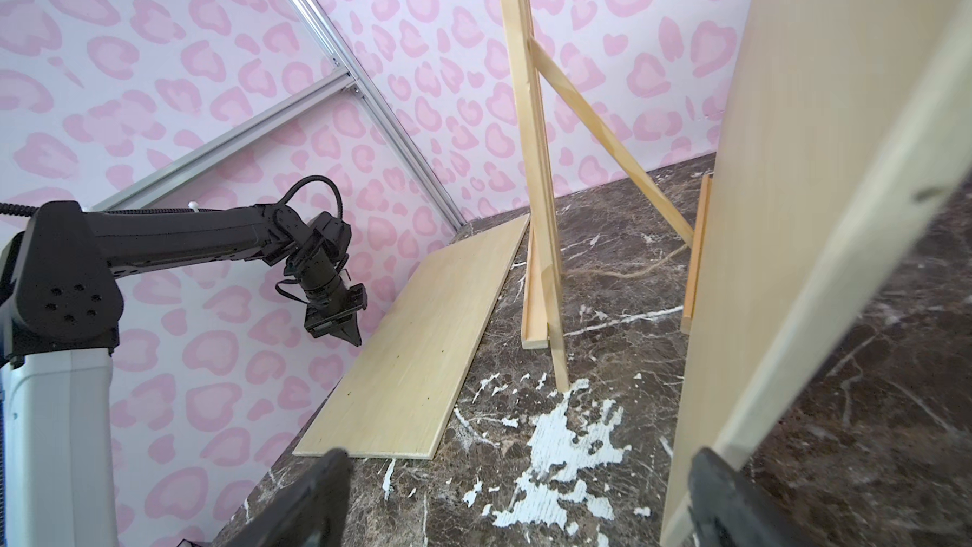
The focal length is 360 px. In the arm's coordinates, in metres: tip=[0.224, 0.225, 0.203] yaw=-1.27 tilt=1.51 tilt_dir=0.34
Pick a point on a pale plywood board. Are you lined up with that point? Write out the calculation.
Pale plywood board: at (885, 114)
Going straight down, the gripper lands: below the image
Gap right in the image ≈ 0.087 m
Gap up in the image ≈ -0.003 m
Image right, in the arm's axes = (cos(yaw), sin(yaw)) = (cos(-1.27), sin(-1.27)) = (0.296, -0.955)
Image up, in the arm's axes = (-sin(yaw), cos(yaw)) = (0.955, 0.296)
Move = gap right × image right + gap up × image up = 0.087 × (0.296, -0.955) + (-0.003) × (0.955, 0.296) = (0.023, -0.084) m
New position = tip + move = (0.224, 0.225) + (0.023, -0.084) = (0.247, 0.141) m
Length of the move = √(0.023² + (-0.084)²) = 0.087 m
Lined up (within 0.02 m)? 0.087 ≥ 0.02, so no
